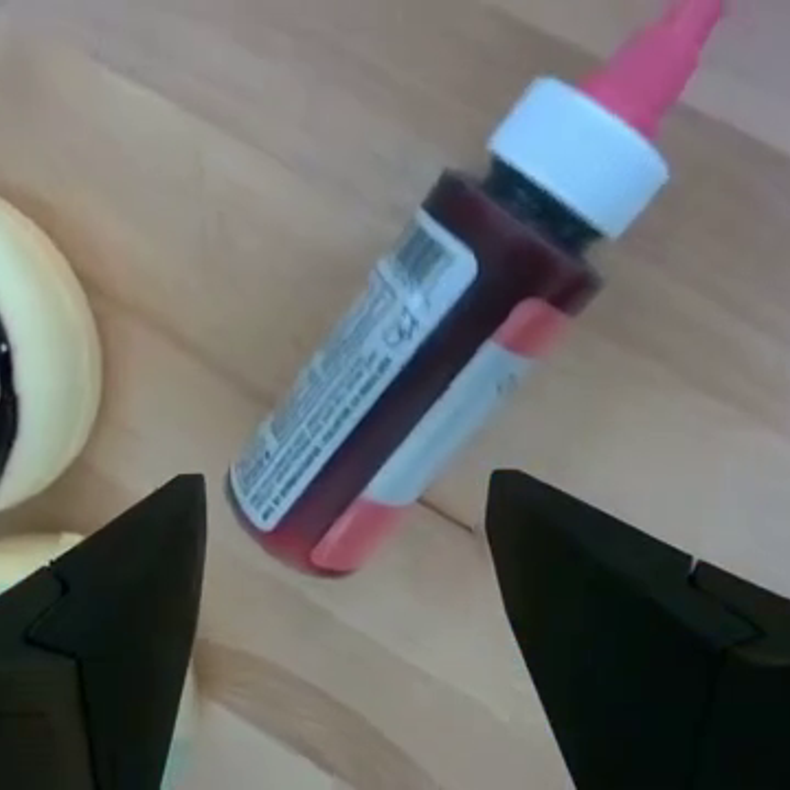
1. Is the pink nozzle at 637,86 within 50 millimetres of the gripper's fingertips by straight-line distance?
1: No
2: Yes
1
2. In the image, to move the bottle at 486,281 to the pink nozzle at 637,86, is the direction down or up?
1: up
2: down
1
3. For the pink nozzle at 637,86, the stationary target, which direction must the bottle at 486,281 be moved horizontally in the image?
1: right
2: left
1
